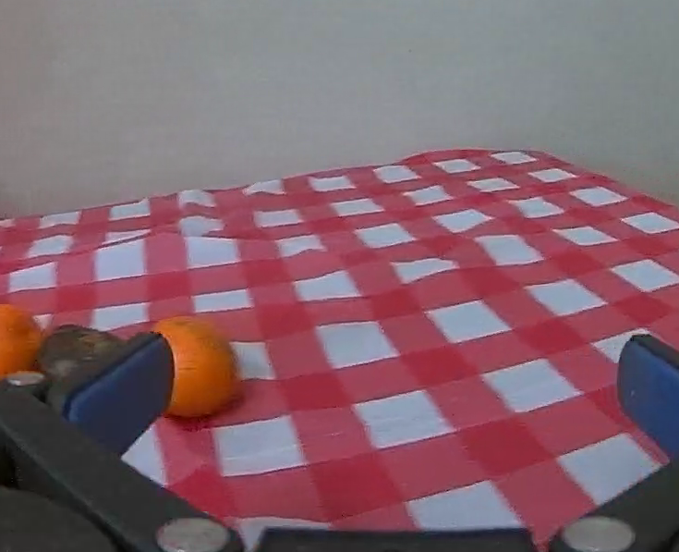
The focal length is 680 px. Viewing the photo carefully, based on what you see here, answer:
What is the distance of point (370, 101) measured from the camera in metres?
0.583

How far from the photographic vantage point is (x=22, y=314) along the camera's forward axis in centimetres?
29.1

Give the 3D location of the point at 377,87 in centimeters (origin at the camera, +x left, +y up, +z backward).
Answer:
(-3.2, 16.2, -58.0)

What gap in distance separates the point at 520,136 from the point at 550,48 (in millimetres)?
90

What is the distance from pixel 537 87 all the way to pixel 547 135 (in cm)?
5.0

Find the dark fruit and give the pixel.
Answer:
(77, 348)

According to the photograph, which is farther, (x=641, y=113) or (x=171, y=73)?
(x=641, y=113)

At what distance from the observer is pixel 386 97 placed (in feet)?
1.918

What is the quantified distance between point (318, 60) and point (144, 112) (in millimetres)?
152

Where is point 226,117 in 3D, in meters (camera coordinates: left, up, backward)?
(0.095, 0.129, -0.557)

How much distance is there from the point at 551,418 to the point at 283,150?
38.5cm

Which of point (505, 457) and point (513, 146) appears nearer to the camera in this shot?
point (505, 457)

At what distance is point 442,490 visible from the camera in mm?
226

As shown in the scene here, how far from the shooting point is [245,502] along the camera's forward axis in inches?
8.76

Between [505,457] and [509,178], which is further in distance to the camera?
[509,178]

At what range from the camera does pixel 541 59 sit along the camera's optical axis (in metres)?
0.609

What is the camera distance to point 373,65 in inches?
22.51

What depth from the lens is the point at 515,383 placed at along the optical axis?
28.0cm
